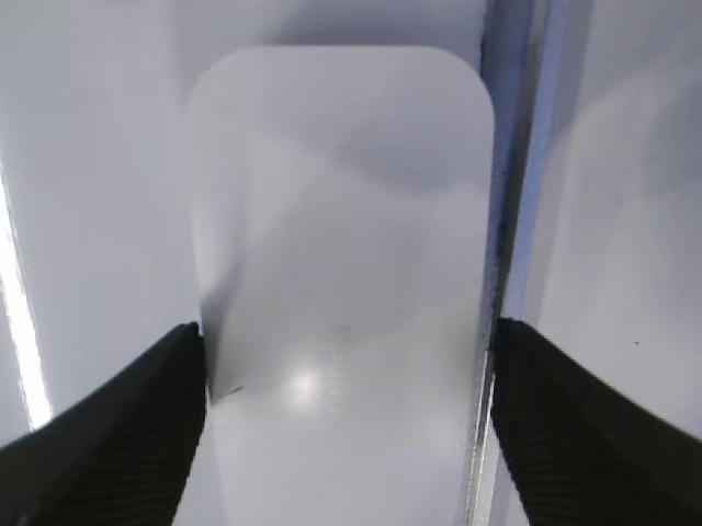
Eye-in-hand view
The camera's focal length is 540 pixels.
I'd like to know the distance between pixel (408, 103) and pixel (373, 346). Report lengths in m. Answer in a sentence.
The estimated distance from pixel (373, 346) to pixel (408, 103) is 0.052 m.
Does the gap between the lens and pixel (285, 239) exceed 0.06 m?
Yes
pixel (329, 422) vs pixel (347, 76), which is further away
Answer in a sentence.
Of the pair pixel (329, 422) and pixel (347, 76), the one farther out is pixel (329, 422).
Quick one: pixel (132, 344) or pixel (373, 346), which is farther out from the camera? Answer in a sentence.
Seen from the camera, of pixel (373, 346) and pixel (132, 344) the further one is pixel (132, 344).
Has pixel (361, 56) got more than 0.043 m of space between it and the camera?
Yes
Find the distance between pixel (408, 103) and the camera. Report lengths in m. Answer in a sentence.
The distance from the camera to pixel (408, 103) is 0.101 m.
